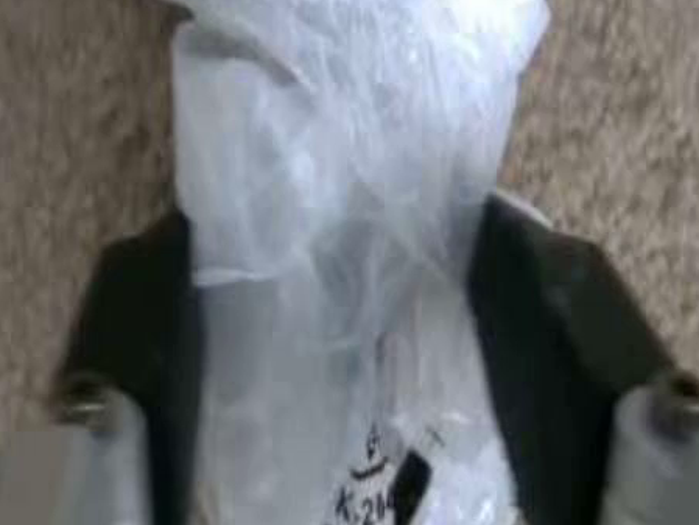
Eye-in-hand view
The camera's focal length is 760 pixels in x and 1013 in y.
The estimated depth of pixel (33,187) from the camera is 11cm.
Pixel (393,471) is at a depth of 12cm.
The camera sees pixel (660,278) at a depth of 16cm.
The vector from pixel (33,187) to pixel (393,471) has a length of 6cm.
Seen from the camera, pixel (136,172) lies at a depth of 12cm.
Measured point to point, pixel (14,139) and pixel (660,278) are 13cm apart.
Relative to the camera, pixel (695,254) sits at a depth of 16cm.
